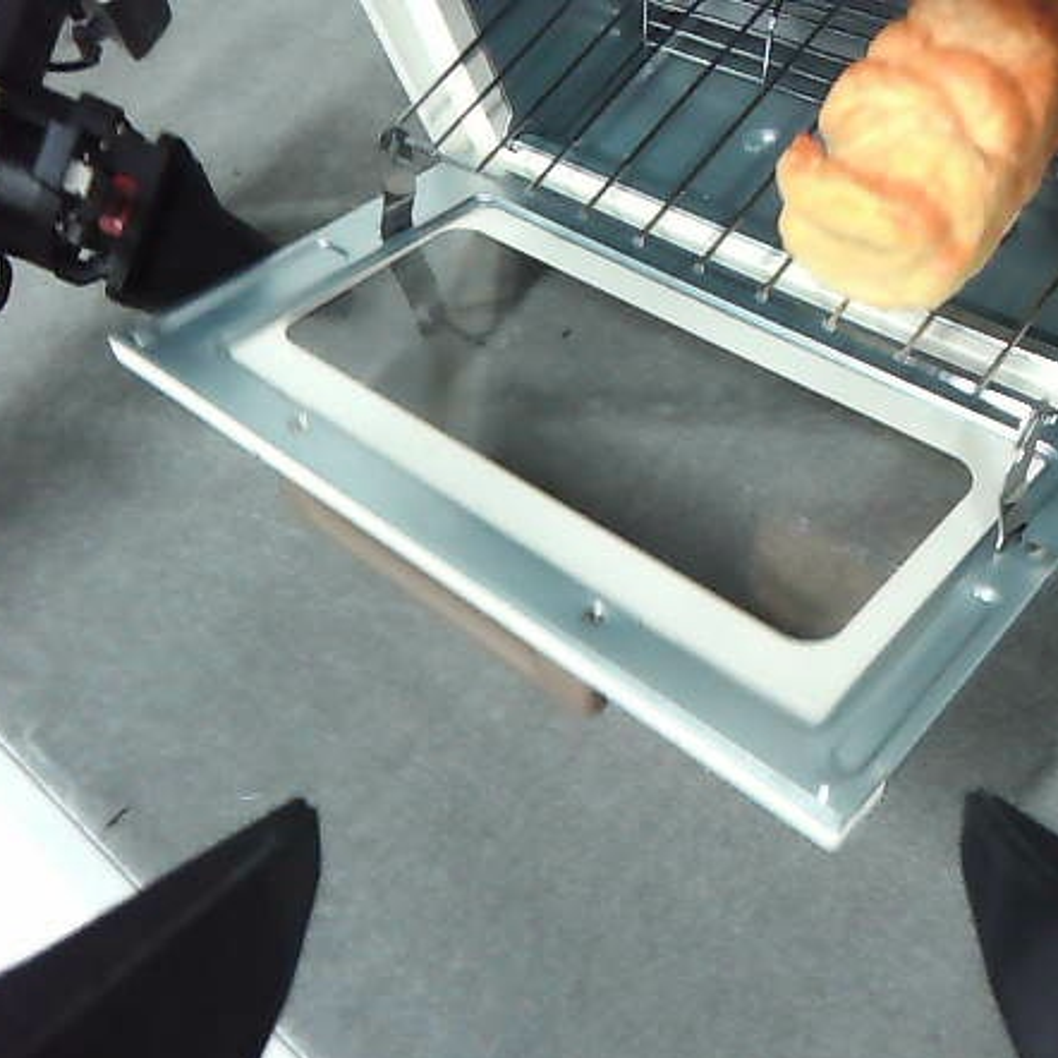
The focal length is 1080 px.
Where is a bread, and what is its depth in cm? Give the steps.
Pixel: (932, 132)
Opposite edges: (853, 63), (1035, 192)
Size in pixels = sqrt((1035 - 853)^2 + (192 - 63)^2) = 223 px
True size ≈ 5.9 cm
Distance = focal length * true size / size in pixels = 1080 * 5.9 / 223 = 28.6 cm
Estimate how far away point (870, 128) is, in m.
0.28
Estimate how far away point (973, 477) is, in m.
0.34
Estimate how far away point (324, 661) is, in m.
0.40
